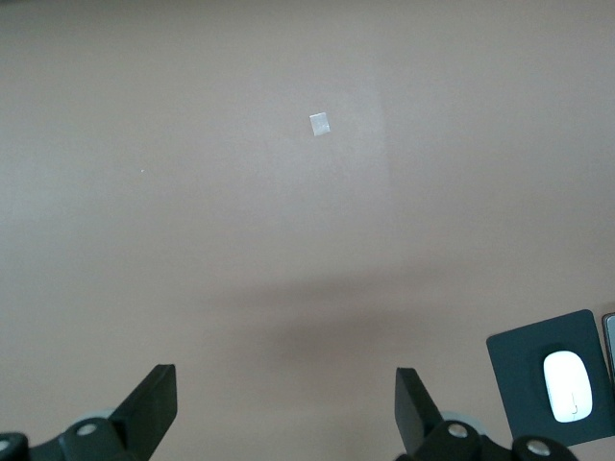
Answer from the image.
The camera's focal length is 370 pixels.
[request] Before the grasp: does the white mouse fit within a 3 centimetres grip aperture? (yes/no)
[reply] No.
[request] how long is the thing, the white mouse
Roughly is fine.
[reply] 11 centimetres.
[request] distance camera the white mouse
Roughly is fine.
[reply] 55 centimetres.
